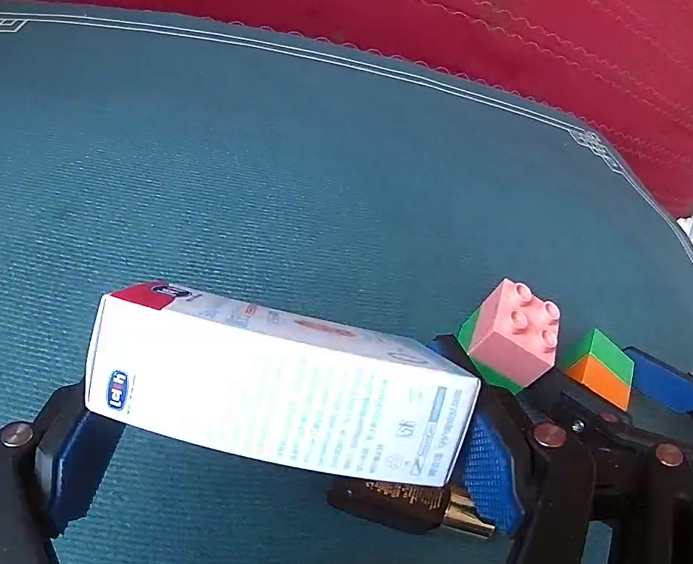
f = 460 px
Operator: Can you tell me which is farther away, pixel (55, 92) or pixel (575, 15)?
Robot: Pixel (575, 15).
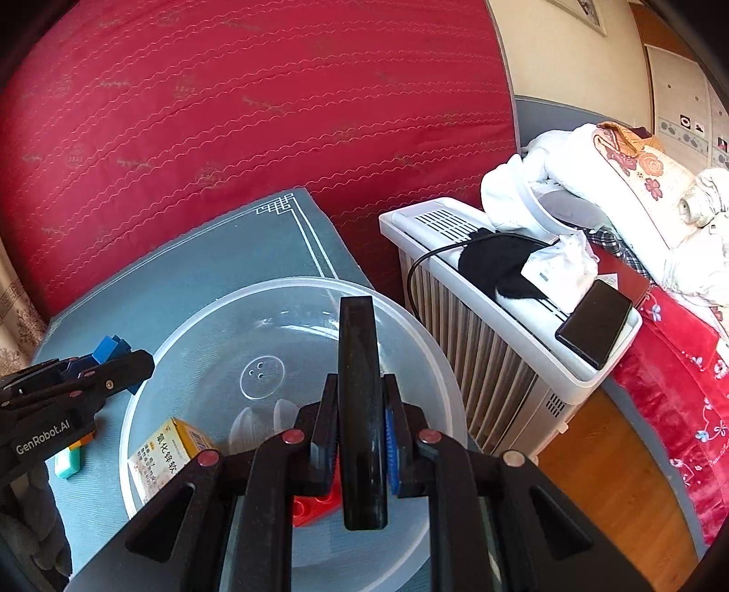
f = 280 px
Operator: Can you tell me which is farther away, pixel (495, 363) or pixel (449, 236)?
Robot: Pixel (449, 236).
